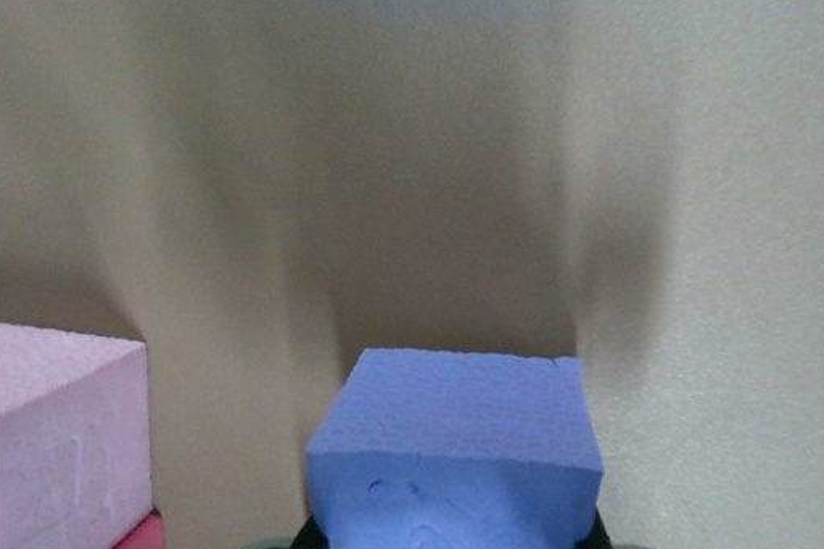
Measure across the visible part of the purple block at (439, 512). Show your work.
Actual span ~ 5.5 cm
Opposite edges: (314, 512), (594, 512)
Span in pixels = 594 - 314 = 280 px
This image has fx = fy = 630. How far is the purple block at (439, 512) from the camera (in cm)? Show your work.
Depth = focal length * actual span / span in pixels = 630 * 5.5 / 280 = 12.4 cm
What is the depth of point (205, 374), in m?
0.195
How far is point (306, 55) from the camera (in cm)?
16.7
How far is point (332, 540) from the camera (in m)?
0.124
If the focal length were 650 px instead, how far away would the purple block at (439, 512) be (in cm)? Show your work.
Depth = focal length * actual span / span in pixels = 650 * 5.5 / 280 = 12.8 cm
